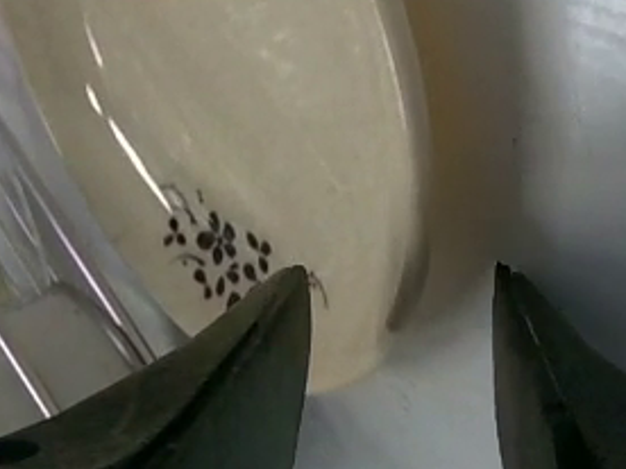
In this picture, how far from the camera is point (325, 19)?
about 0.149 metres
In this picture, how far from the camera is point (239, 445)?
about 0.101 metres
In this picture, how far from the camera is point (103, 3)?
about 0.214 metres
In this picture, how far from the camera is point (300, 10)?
about 0.154 metres
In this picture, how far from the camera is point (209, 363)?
about 0.103 metres
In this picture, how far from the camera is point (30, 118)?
about 0.309 metres
